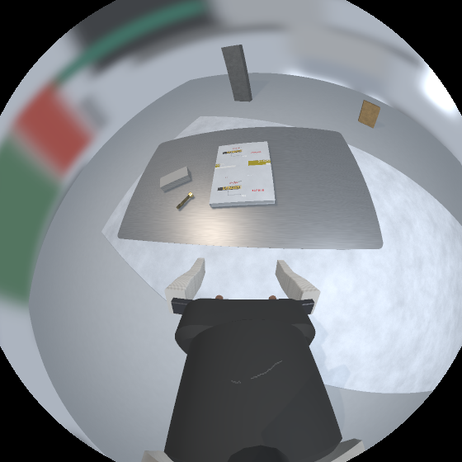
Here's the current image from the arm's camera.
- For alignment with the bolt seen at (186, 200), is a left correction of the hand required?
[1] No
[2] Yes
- 2
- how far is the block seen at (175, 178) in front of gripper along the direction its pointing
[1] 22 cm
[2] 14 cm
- 1
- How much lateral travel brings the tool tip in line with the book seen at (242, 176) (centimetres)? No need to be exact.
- Right 1 cm
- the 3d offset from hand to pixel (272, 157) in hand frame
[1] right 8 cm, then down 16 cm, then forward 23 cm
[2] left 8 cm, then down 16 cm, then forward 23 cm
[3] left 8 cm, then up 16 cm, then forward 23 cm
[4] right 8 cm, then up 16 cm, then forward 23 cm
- 4
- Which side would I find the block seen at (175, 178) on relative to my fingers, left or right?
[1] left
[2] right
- 1
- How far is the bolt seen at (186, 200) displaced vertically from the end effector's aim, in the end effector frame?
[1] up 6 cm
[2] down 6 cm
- 1
